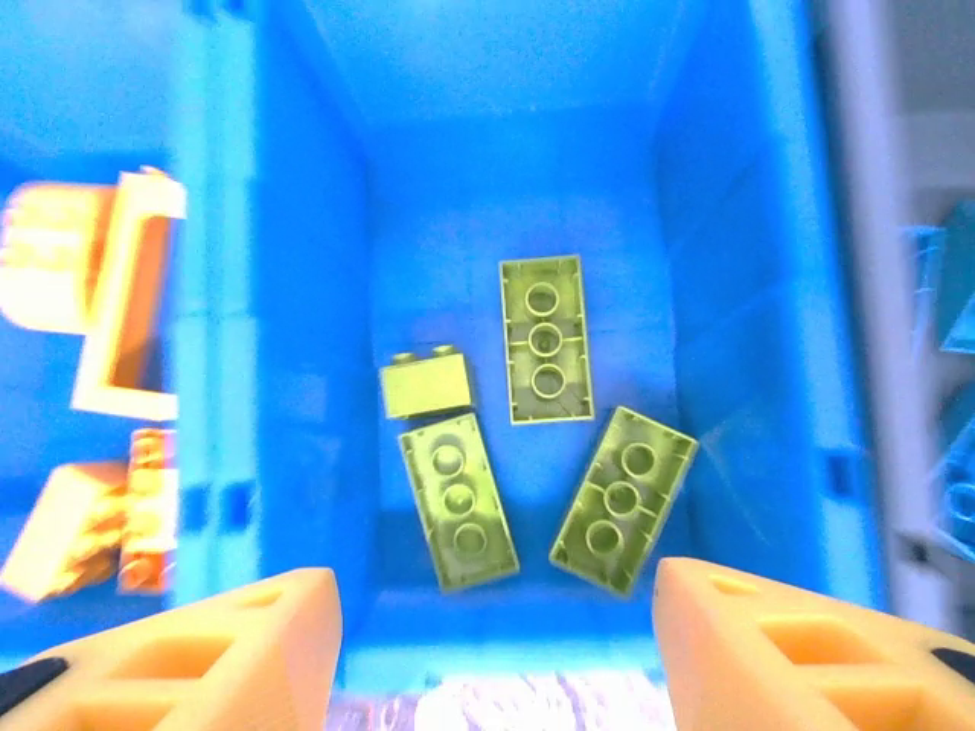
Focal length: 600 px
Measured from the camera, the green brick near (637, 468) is 9 inches away.
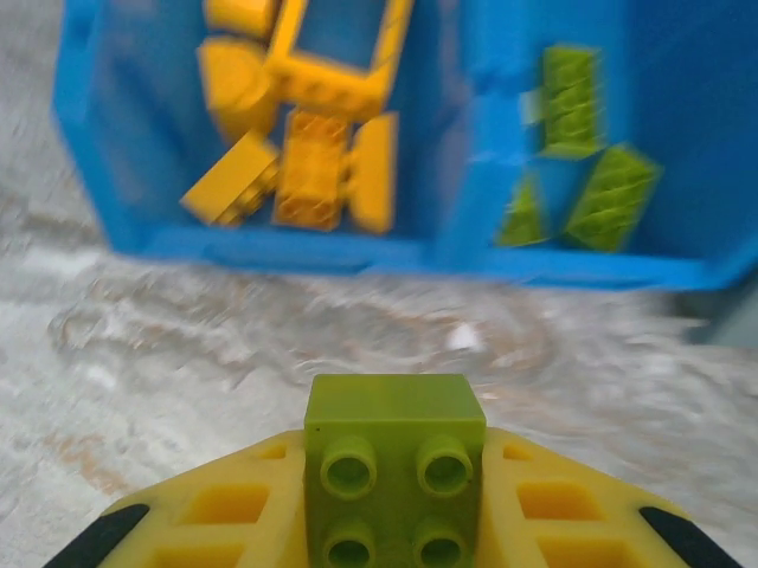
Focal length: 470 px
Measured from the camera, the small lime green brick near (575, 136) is 11 inches away.
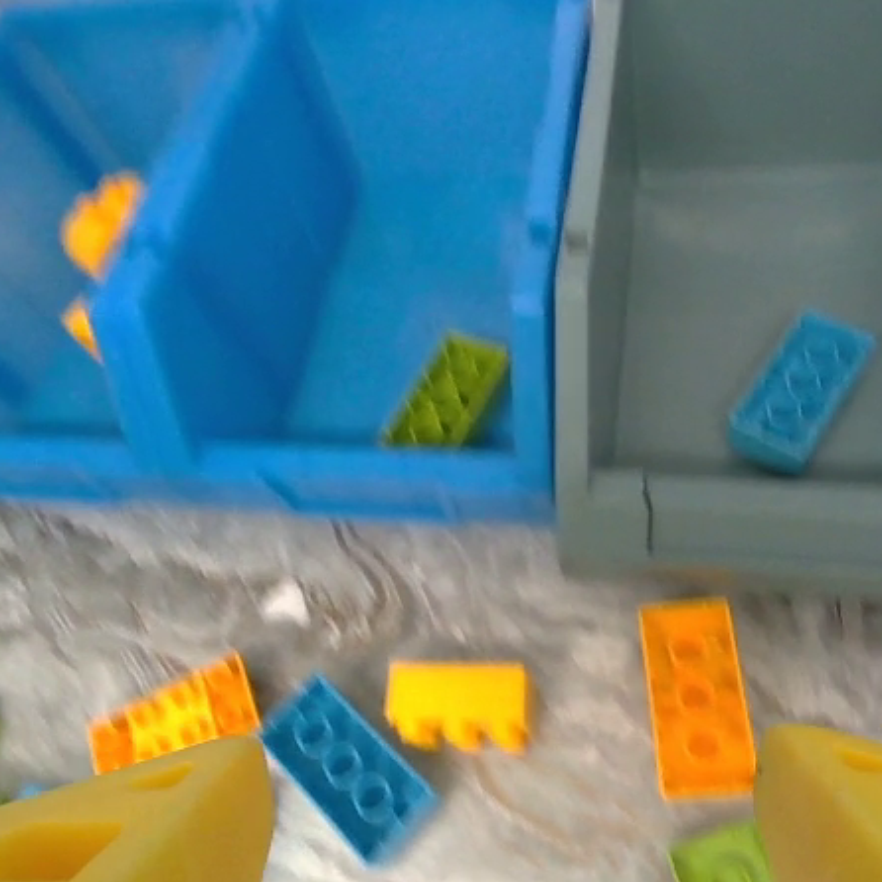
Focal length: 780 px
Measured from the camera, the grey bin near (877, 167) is 15 inches away.
